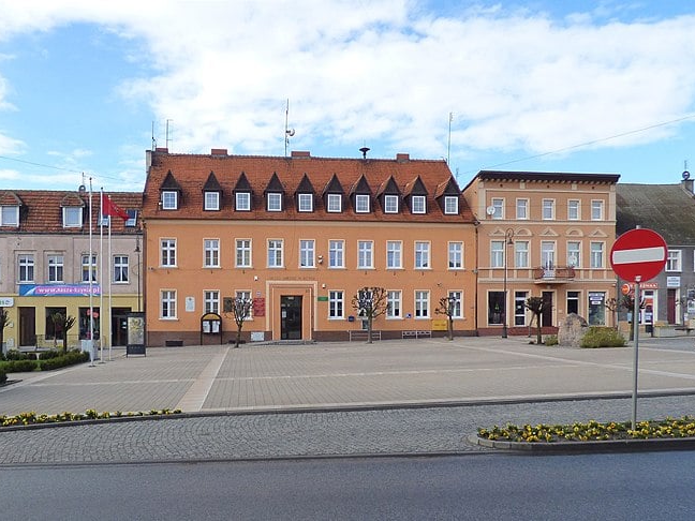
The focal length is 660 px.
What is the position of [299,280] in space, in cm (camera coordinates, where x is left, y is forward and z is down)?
(310, 4276, 128)

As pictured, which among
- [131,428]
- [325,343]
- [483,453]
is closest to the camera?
[483,453]

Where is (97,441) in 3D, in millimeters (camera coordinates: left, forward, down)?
(3744, 9765, 2703)

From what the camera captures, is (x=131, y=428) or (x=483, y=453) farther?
(x=131, y=428)

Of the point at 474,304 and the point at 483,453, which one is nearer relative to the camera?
the point at 483,453

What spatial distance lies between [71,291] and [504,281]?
27997 millimetres

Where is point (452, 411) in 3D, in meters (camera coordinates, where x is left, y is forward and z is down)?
(-1.92, 12.27, 2.77)

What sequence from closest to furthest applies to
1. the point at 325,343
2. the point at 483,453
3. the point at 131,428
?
the point at 483,453 < the point at 131,428 < the point at 325,343

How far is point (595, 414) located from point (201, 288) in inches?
1293

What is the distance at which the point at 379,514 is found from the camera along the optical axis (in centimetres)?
615

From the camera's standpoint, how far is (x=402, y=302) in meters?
43.7

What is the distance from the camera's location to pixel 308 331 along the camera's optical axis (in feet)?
140

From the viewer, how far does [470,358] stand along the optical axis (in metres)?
25.1

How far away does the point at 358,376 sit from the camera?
1890cm

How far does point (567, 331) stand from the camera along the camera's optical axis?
32389 millimetres

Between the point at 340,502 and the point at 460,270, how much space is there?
127ft

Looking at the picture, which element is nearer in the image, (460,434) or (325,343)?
(460,434)

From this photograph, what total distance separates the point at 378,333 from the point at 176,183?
16.2m

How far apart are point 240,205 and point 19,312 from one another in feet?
50.5

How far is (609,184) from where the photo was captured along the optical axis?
4621 centimetres

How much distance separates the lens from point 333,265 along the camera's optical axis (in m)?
43.2

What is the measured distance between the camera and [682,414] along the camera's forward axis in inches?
454

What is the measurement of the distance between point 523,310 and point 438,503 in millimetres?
40420
